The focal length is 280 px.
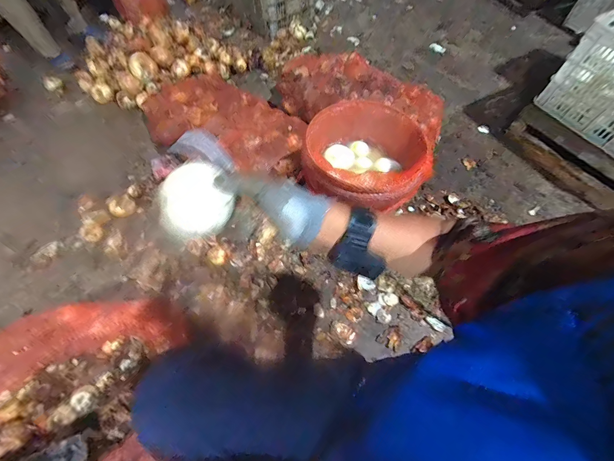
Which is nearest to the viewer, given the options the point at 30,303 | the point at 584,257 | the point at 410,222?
the point at 584,257

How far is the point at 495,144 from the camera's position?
44.67 inches

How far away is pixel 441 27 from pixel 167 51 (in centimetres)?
134.6

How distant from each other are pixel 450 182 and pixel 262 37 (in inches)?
47.06

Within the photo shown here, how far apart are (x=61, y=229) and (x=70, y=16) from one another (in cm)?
118.9

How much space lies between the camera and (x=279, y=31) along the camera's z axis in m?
1.449

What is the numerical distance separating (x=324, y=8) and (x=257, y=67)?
1.985 ft

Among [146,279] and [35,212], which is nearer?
[146,279]

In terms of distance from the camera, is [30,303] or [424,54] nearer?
[30,303]

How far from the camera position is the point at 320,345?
2.575 feet

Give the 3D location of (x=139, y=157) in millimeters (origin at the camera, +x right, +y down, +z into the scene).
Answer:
(-688, -297, 1149)

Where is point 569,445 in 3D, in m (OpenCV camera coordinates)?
(0.127, 0.104, 0.136)

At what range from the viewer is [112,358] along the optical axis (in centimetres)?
68.2

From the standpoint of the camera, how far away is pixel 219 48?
1.356m

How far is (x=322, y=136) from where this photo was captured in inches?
33.84

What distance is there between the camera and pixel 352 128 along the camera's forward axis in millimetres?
824

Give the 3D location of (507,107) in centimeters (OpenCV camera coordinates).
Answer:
(86.0, -52.7, 120.4)

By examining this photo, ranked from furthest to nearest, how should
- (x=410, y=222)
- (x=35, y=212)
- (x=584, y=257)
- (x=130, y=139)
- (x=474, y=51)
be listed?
(x=474, y=51), (x=130, y=139), (x=35, y=212), (x=410, y=222), (x=584, y=257)

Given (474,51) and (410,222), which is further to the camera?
(474,51)

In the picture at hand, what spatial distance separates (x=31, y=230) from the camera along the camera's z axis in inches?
38.03

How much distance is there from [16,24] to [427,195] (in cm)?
186.8

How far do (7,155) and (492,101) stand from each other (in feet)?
6.500

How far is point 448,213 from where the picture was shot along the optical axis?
3.181 feet
